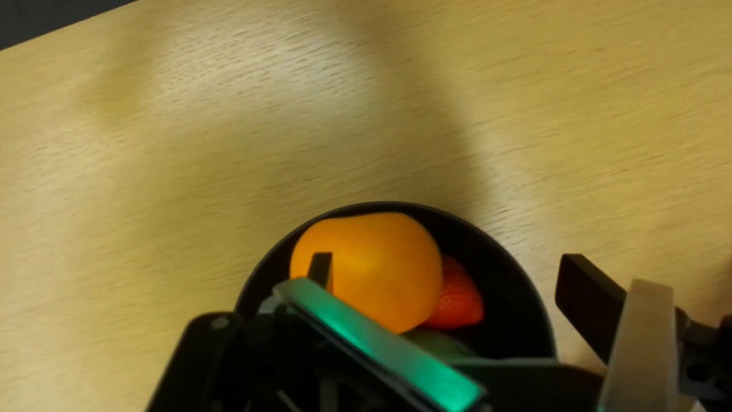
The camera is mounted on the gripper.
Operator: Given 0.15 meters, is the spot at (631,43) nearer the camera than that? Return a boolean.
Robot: False
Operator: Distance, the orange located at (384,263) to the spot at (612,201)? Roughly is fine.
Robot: 0.17 meters.
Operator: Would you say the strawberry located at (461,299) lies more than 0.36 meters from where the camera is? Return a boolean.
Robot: False
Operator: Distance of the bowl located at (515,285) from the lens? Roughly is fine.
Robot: 0.23 meters.
